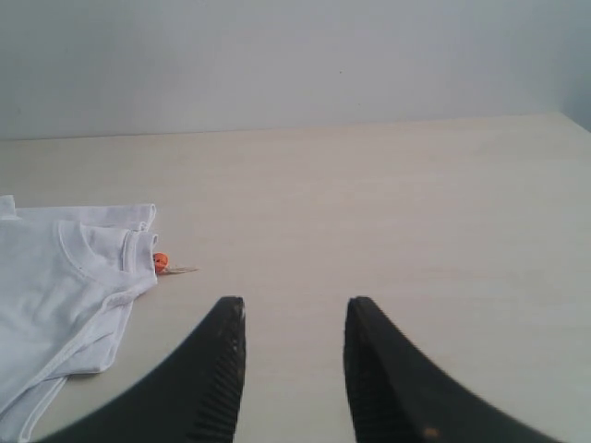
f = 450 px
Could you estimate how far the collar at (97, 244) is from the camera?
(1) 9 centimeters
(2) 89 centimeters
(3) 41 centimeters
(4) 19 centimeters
(3)

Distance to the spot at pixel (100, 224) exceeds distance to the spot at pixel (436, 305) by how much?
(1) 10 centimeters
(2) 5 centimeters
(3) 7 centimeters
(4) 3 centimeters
(1)

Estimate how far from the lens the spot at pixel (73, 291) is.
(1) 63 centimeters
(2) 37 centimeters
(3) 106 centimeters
(2)

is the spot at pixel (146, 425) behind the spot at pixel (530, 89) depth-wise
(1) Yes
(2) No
(2)

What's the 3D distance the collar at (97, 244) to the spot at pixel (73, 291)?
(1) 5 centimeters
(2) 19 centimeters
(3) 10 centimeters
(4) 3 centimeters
(1)

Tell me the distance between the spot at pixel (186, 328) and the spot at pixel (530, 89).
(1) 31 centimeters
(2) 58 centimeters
(2)

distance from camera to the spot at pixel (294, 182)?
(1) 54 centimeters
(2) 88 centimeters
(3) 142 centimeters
(1)

